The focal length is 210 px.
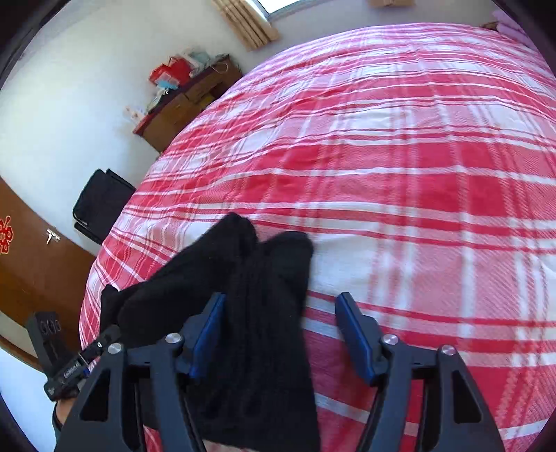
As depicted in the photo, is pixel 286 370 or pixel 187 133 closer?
pixel 286 370

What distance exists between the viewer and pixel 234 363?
0.382ft

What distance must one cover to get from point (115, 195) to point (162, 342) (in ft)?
6.671

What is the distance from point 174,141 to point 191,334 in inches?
23.39

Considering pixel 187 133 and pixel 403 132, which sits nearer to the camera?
pixel 403 132

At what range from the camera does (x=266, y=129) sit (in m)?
0.272

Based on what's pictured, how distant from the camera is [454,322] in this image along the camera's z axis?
7.2 centimetres

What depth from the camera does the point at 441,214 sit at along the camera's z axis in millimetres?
102

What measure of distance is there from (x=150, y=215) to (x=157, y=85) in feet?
7.221

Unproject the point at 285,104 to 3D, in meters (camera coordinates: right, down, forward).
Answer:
(0.009, -0.218, 0.295)

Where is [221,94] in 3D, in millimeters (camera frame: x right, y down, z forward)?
(-625, -1534, 1814)

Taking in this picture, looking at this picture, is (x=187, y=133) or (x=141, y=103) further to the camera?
(x=141, y=103)

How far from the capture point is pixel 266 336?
122mm

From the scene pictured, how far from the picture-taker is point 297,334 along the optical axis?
0.117 meters

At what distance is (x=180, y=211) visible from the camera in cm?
27.1

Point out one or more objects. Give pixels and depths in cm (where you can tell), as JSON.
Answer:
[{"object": "black bag", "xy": [100, 204], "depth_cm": 136.5}, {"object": "brown door", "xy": [24, 250]}, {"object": "pants", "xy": [256, 296], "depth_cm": 13.9}]

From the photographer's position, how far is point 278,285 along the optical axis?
0.138m

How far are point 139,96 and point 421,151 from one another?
2527 mm
